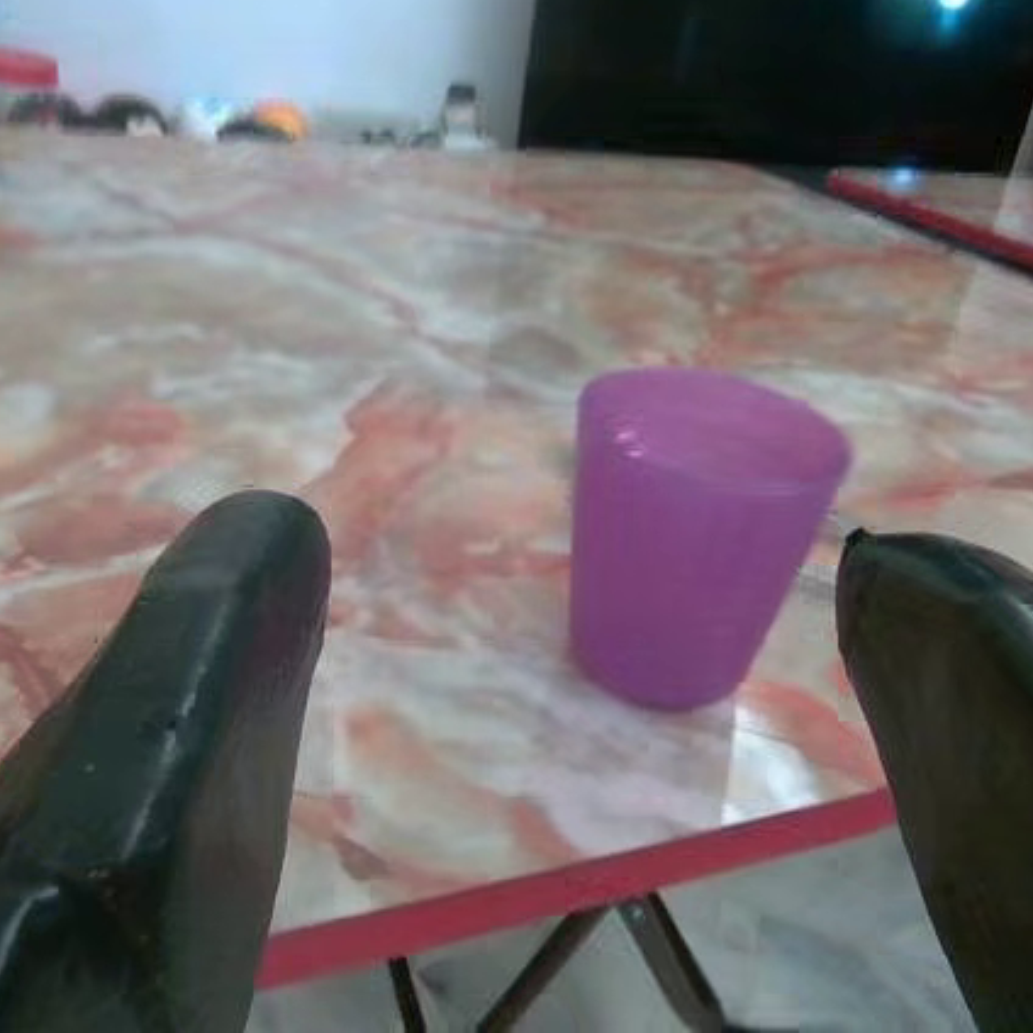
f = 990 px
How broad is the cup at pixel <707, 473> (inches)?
2.5 inches

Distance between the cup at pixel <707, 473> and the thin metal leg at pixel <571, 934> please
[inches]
22.4 inches

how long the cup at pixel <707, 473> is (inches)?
3.9 inches

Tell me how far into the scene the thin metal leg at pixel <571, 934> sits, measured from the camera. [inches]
27.3 inches

